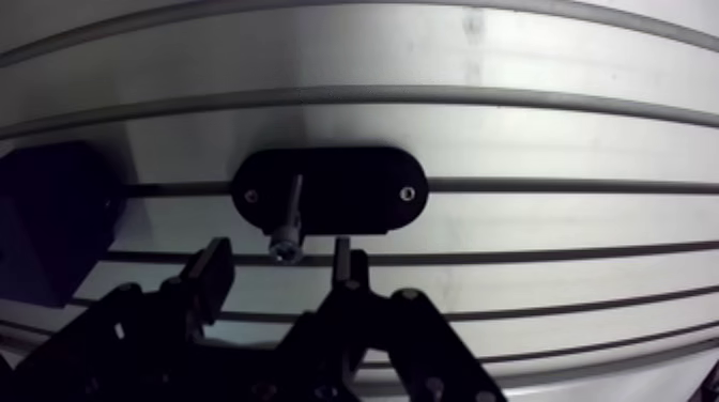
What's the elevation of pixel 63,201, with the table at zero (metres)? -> 0.037
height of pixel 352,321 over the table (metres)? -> 0.113
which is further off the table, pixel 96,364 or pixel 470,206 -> pixel 96,364
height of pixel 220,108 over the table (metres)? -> 0.000
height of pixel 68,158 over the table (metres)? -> 0.018
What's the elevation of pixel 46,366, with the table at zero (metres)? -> 0.149
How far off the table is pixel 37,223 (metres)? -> 0.060
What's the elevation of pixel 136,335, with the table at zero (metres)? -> 0.126
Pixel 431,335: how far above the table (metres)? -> 0.122
